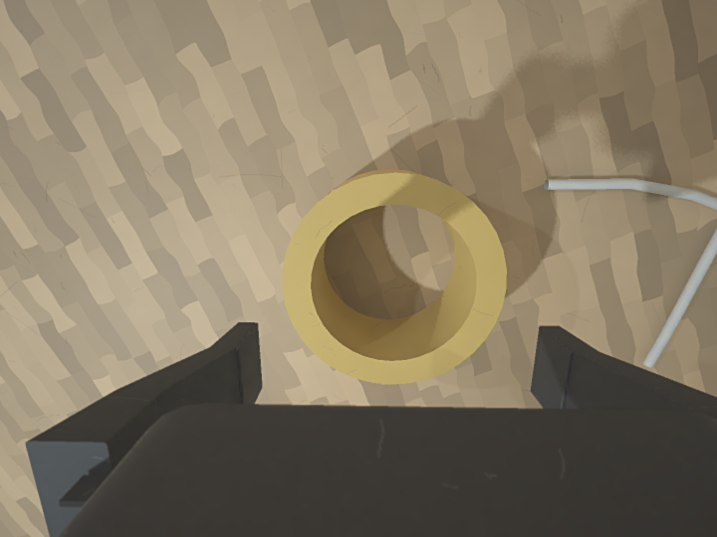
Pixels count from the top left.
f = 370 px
farther from camera (the point at 152,250 vs the point at 457,332): The point at 152,250
farther from camera (the point at 119,26 vs the point at 632,291): The point at 632,291
lens-to-point at 146,18 distance: 18.3 centimetres
Distance (the point at 389,78, the point at 119,26): 13.8 centimetres
the point at 609,254 camera range: 20.9 centimetres
the point at 389,78 depth (from camera): 18.7 centimetres
